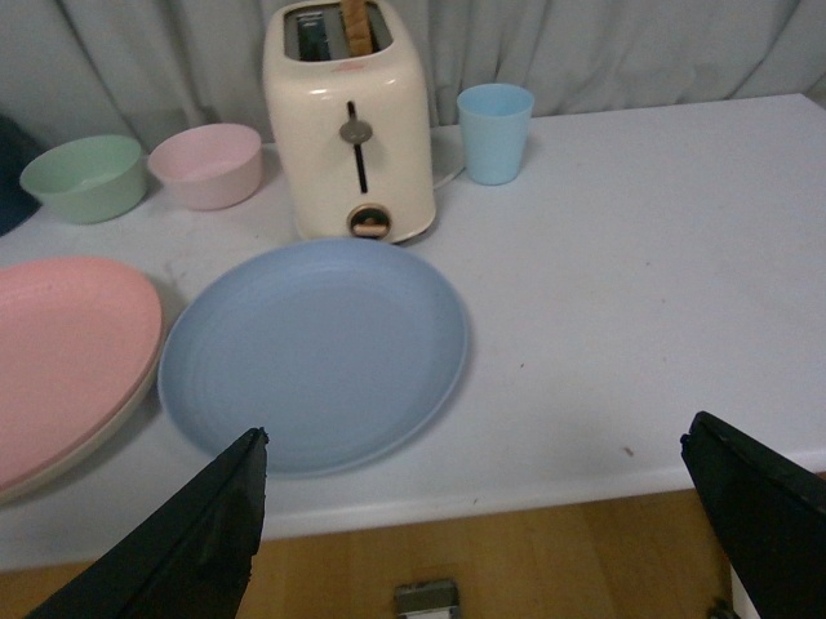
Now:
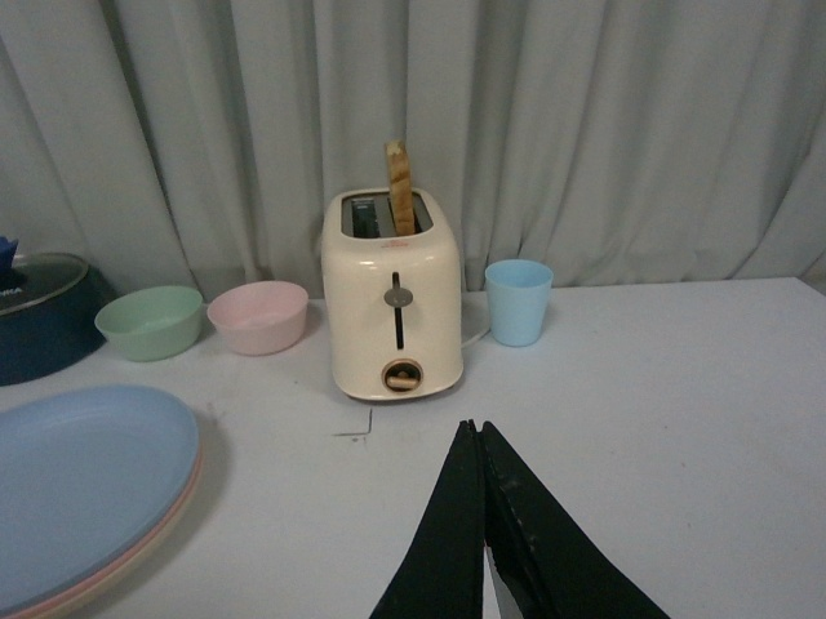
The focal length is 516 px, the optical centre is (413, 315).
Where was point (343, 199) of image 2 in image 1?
[286, 14]
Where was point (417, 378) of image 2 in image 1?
[386, 224]
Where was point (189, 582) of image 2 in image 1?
[165, 444]
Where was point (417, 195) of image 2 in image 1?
[372, 5]
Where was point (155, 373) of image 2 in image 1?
[103, 236]
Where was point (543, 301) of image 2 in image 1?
[523, 131]
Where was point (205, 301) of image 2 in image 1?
[146, 151]
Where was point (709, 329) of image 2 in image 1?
[701, 156]
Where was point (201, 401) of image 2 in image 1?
[157, 263]
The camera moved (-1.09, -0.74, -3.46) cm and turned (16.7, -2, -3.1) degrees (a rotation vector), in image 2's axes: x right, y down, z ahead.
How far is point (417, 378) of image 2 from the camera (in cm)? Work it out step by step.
Same point in image 1: (386, 224)
Lens distortion: small
Without the rotation = (386, 224) rotated by (-16.7, 2, 3.1) degrees = (405, 375)
Shift in x = 405 - 417 = -12 px
Pixels from centre = 405 - 413 = -8 px
Depth = (focal length × move right - pixels from centre × move ahead) / shift = (516 × (-1.09) - (-8) × (-3.46)) / (-12) = (-562.44 - 27.68) / (-12) = -590.12 / (-12) = 49.2 cm
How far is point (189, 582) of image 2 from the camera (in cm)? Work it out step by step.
Same point in image 1: (165, 444)
Lens distortion: small
Without the rotation = (165, 444) rotated by (-16.7, 2, 3.1) degrees = (147, 602)
Shift in x = 147 - 189 = -42 px
Pixels from centre = 147 - 413 = -266 px
Depth = (focal length × move right - pixels from centre × move ahead) / shift = (516 × (-1.09) - (-266) × (-3.46)) / (-42) = (-562.44 - 920.36) / (-42) = -1482.8 / (-42) = 35.3 cm
